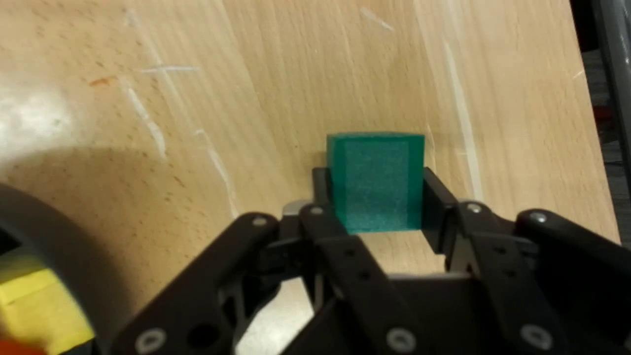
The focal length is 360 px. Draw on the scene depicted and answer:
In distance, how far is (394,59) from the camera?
0.590 ft

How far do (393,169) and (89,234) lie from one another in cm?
15.4

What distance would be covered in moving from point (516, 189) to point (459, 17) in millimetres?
94

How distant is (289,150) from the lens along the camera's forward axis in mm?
184

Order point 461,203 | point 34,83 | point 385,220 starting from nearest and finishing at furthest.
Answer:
point 461,203 → point 385,220 → point 34,83

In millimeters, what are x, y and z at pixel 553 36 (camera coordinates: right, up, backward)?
(119, 72, -183)

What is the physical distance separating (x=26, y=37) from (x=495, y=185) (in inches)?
9.54

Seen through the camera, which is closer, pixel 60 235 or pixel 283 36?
pixel 60 235

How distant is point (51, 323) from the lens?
15.1cm

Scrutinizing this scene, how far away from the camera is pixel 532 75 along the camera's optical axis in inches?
7.29

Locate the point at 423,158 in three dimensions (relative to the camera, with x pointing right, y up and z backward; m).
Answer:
(0.044, 0.009, -0.150)

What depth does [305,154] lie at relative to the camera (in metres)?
0.185

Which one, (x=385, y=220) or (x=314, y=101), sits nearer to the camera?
(x=385, y=220)

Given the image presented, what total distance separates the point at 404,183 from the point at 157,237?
12.7 cm

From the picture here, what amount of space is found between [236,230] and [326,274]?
3.4 centimetres

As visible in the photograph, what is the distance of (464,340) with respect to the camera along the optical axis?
0.076m

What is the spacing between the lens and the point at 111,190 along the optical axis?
182 mm

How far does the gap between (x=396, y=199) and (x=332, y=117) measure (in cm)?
5.7

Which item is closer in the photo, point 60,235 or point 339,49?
point 60,235

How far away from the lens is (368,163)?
0.485ft

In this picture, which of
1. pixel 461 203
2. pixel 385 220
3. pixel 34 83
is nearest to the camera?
pixel 461 203

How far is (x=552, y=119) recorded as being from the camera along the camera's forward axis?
0.621 feet

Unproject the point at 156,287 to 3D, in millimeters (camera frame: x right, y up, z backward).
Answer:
(-85, -57, -190)
